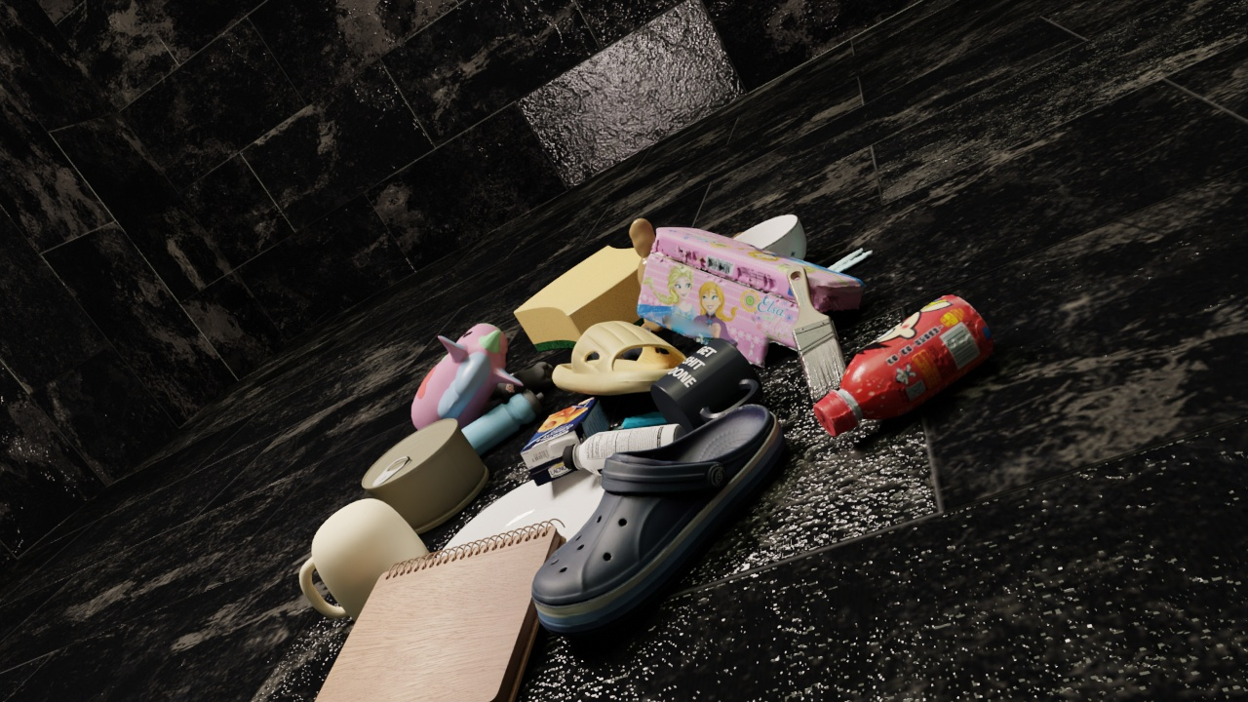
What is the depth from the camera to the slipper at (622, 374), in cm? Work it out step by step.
Edges: (555, 367), (676, 366)
True span across the view ≈ 13.6 cm
Span in the image = sqrt((676 - 555)^2 + (367 - 366)^2) = 121 px
Focal length ≈ 890 px
Distance = focal length * true span / span in the image = 890 * 13.6 / 121 = 100.0 cm
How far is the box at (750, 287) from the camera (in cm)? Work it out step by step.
Edges: (652, 240), (859, 305)
True span across the view ≈ 23.1 cm
Span in the image = sqrt((859 - 652)^2 + (305 - 240)^2) = 217 px
Distance = focal length * true span / span in the image = 890 * 23.1 / 217 = 94.7 cm
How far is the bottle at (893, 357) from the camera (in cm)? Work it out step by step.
Edges: (818, 422), (981, 314)
True span across the view ≈ 15.0 cm
Span in the image = sqrt((981 - 818)^2 + (422 - 314)^2) = 196 px
Distance = focal length * true span / span in the image = 890 * 15.0 / 196 = 68.1 cm
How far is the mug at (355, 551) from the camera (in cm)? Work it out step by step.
Edges: (307, 599), (401, 515)
True span across the view ≈ 12.4 cm
Span in the image = sqrt((401 - 307)^2 + (599 - 515)^2) = 126 px
Distance = focal length * true span / span in the image = 890 * 12.4 / 126 = 87.6 cm
